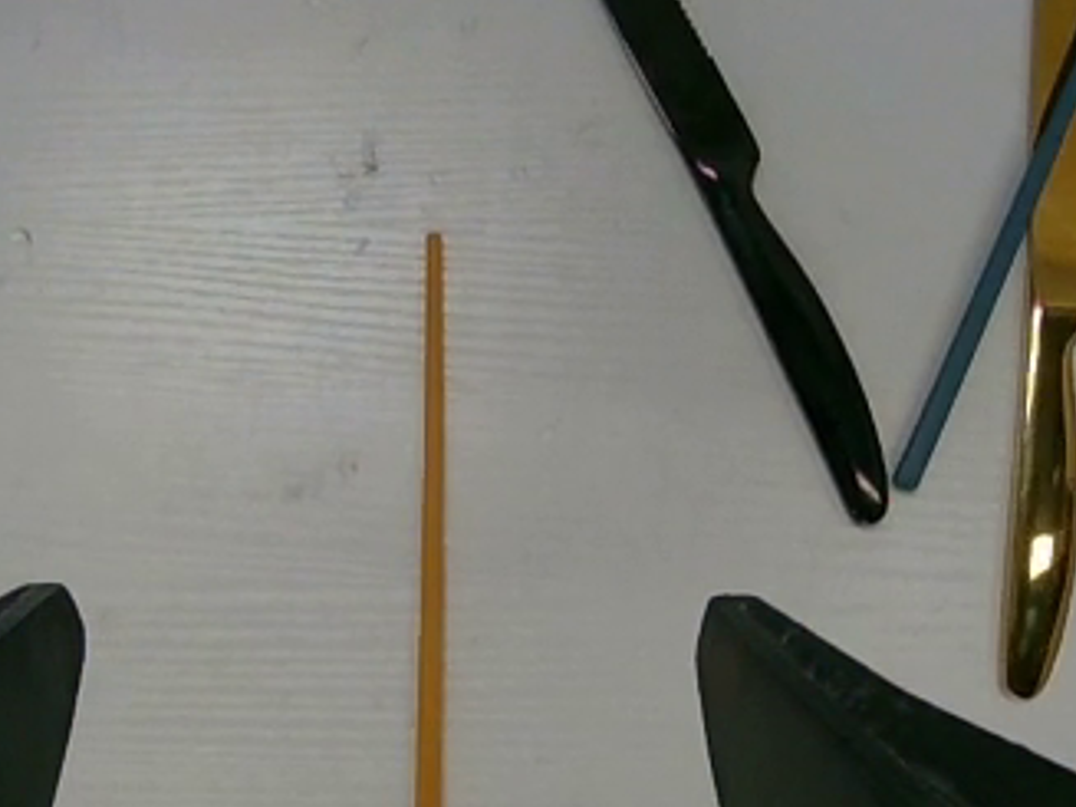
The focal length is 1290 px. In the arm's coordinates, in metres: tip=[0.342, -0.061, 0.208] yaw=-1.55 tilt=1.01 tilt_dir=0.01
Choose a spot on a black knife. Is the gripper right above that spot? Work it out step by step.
Black knife: at (705, 123)
Where the gripper would land: (406, 627)
Error right in the image: about 0.081 m
Error up in the image: about 0.135 m
Image right, in the arm's axes = (cos(yaw), sin(yaw)) = (cos(-1.55), sin(-1.55)) = (0.021, -1.000)
Image up, in the arm's axes = (-sin(yaw), cos(yaw)) = (1.000, 0.021)
Move = error right * image right + error up * image up = 0.081 * (0.021, -1.000) + 0.135 * (1.000, 0.021) = (0.137, -0.078) m
New position = tip + move = (0.342, -0.061) + (0.137, -0.078) = (0.479, -0.139) m
Length of the move = sqrt(0.137^2 + (-0.078)^2) = 0.158 m
Lined up (within 0.02 m)? 0.158 >= 0.02, so no
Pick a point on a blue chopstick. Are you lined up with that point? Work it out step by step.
Blue chopstick: at (1008, 245)
Where the gripper would land: (406, 627)
Error right in the image: about 0.162 m
Error up in the image: about 0.102 m
Image right, in the arm's axes = (cos(yaw), sin(yaw)) = (cos(-1.55), sin(-1.55)) = (0.021, -1.000)
Image up, in the arm's axes = (-sin(yaw), cos(yaw)) = (1.000, 0.021)
Move = error right * image right + error up * image up = 0.162 * (0.021, -1.000) + 0.102 * (1.000, 0.021) = (0.105, -0.160) m
New position = tip + move = (0.342, -0.061) + (0.105, -0.160) = (0.447, -0.221) m
Length of the move = sqrt(0.105^2 + (-0.160)^2) = 0.191 m
Lined up (within 0.02 m)? 0.191 >= 0.02, so no
